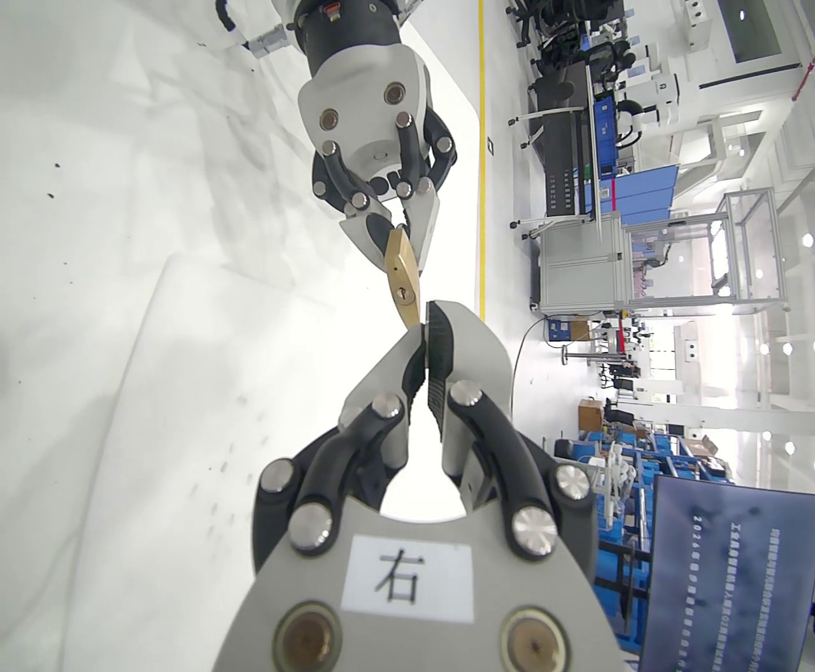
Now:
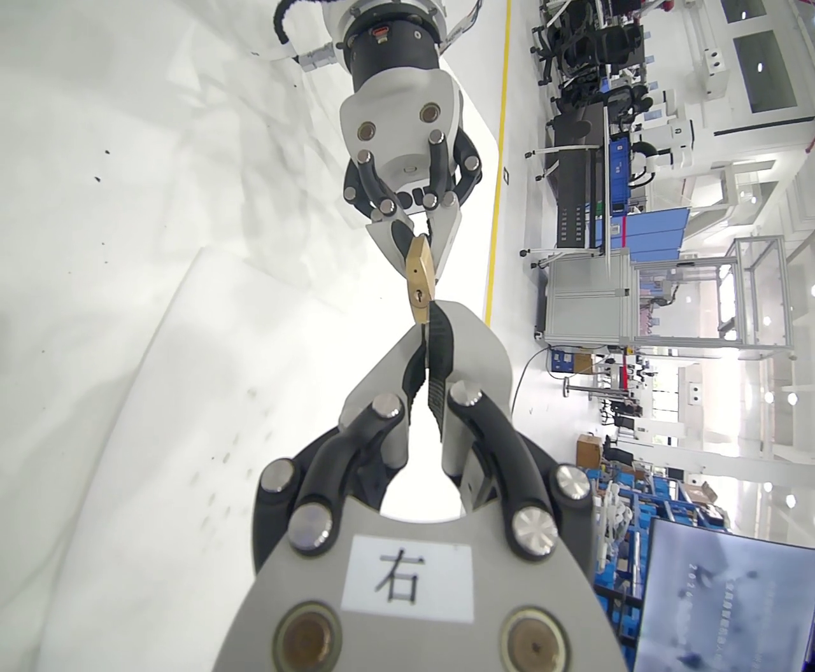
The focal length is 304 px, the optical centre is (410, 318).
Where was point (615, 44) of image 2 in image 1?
[593, 0]
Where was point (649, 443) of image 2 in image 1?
[648, 402]
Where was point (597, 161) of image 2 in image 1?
[582, 123]
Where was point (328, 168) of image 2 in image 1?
[298, 156]
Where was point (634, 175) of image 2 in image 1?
[621, 136]
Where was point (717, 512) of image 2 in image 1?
[719, 464]
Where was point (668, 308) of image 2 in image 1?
[661, 268]
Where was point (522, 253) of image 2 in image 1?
[512, 225]
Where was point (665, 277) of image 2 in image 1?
[657, 238]
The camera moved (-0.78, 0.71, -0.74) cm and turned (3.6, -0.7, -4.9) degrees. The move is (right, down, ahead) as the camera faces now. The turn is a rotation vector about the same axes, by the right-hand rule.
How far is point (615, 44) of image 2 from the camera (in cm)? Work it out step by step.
In image 1: (593, 0)
Lens distortion: too large to triangulate
Depth by eye ≈ 272.2 cm
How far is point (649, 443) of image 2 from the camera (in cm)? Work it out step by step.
In image 1: (648, 402)
Lens distortion: too large to triangulate
Depth by eye ≈ 512.2 cm
